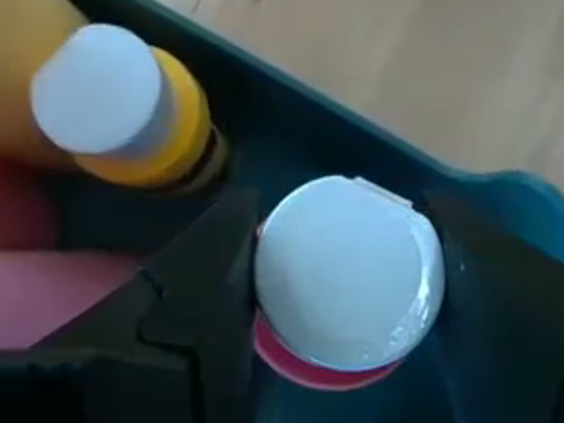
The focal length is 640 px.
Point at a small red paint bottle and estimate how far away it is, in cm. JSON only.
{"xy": [343, 279], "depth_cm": 8.6}
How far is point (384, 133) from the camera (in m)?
0.172
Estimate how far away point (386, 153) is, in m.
0.177
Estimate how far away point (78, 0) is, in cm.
19.6
